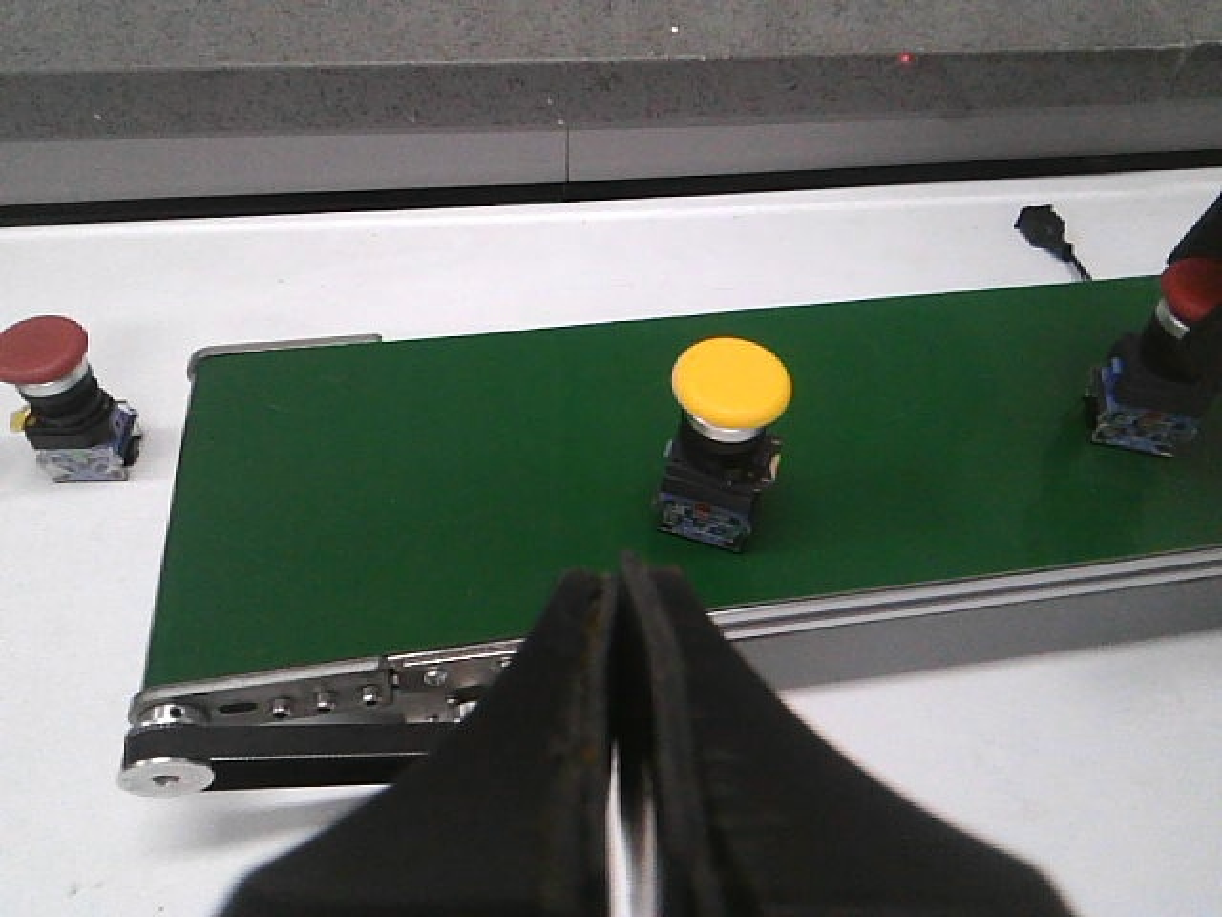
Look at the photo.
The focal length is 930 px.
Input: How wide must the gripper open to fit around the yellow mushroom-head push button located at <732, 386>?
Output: Around 3.7 cm
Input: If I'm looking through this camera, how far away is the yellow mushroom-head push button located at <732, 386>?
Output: Around 29.5 cm
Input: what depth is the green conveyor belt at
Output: Around 35.3 cm
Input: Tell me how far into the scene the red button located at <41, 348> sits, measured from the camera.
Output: Around 38.5 cm
